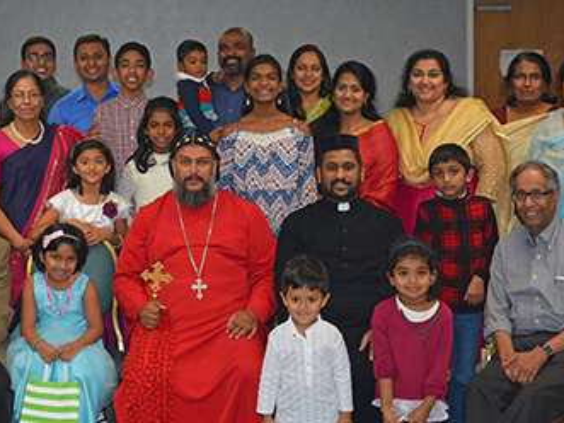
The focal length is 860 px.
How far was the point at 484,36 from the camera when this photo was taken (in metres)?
8.70

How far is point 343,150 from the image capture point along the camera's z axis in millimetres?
4137

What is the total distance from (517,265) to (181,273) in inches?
60.8

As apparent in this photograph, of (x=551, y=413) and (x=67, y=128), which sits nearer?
(x=551, y=413)

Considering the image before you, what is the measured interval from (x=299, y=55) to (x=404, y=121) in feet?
2.32

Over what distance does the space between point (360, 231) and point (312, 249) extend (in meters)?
0.24

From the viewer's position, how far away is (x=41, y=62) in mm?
5655

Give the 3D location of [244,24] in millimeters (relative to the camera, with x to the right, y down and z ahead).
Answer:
(-364, -1803, 8290)

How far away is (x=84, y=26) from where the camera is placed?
26.4 feet

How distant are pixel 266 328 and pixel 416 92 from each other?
5.04ft

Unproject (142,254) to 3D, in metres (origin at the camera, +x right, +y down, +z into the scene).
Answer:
(-0.69, 0.21, 4.19)

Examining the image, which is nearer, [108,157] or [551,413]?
[551,413]

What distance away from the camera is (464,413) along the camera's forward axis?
151 inches

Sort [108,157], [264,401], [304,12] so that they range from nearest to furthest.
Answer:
[264,401]
[108,157]
[304,12]

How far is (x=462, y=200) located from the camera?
416 centimetres

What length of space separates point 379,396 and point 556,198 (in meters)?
1.21

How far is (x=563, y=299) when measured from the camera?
12.9 ft

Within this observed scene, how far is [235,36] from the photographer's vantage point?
5562 millimetres

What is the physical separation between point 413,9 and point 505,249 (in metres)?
5.03

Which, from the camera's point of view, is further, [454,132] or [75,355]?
[454,132]

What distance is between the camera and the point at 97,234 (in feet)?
14.3

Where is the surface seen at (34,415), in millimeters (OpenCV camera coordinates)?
(-1082, 895, 3685)

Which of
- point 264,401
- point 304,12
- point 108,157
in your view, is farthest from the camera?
point 304,12
